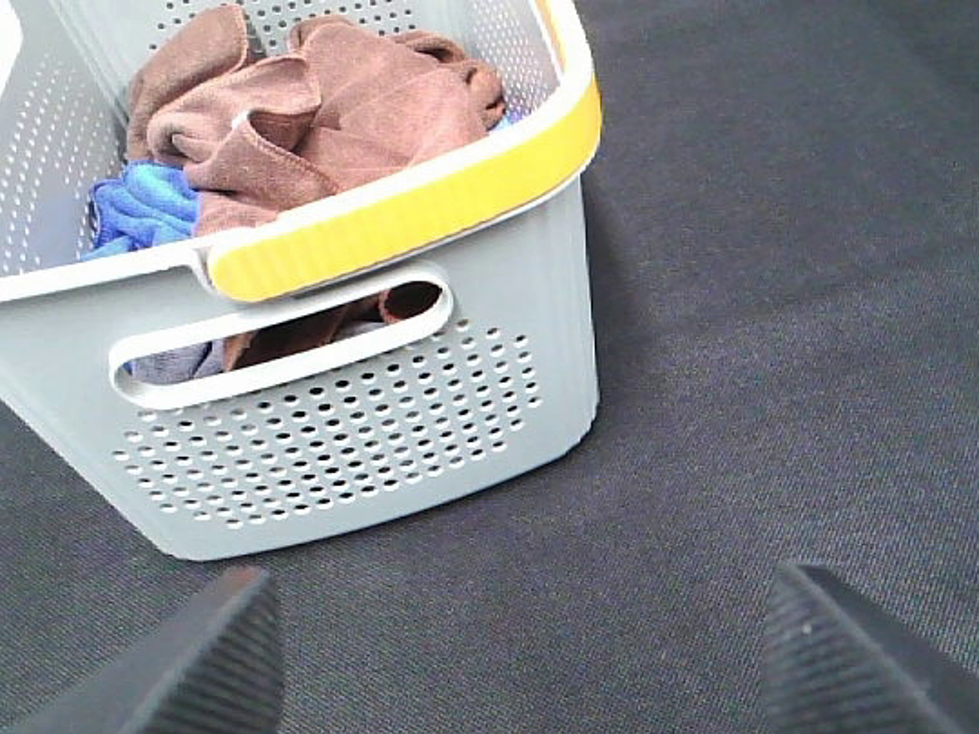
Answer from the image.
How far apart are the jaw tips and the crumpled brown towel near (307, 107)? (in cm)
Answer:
41.8 cm.
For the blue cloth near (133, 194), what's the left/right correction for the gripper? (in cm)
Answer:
20.2 cm to the left.
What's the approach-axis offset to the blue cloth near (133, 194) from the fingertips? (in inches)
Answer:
15.5 in.
